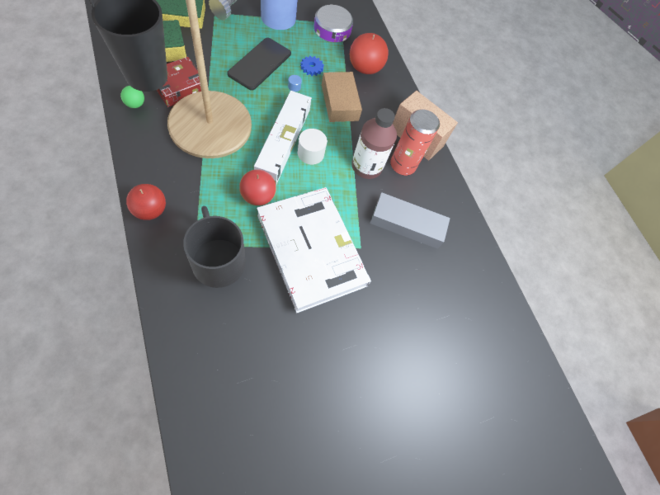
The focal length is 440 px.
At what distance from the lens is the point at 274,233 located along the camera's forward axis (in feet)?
2.402

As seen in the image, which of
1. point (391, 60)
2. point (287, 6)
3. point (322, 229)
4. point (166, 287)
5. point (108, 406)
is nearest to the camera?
point (166, 287)

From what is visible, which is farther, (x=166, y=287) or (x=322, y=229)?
(x=322, y=229)

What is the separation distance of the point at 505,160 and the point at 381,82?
49.04 inches

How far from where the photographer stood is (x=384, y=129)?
0.730 m

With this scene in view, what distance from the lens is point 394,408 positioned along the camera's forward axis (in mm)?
670

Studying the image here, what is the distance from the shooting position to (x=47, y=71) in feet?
6.011

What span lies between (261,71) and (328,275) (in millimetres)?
469

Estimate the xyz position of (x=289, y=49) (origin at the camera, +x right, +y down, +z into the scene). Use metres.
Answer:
(-0.087, -0.429, 0.946)

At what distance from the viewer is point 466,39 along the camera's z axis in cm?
228.9

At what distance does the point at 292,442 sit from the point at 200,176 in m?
0.475

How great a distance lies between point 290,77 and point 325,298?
1.552ft

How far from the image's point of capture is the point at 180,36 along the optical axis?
0.866 metres

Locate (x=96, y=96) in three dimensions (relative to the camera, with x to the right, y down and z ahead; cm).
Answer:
(-97.3, -62.7, 181.4)

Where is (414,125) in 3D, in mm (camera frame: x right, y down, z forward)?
(143, -206, 736)

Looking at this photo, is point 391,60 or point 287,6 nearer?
point 287,6

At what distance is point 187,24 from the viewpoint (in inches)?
36.41

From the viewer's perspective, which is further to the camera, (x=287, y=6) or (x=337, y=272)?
(x=287, y=6)

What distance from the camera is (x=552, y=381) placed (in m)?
0.724

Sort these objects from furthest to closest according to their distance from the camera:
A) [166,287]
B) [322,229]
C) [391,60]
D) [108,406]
[108,406] > [391,60] > [322,229] > [166,287]

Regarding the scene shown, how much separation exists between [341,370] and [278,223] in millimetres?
263

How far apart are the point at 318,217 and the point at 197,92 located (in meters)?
0.355

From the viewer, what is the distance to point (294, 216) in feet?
2.461
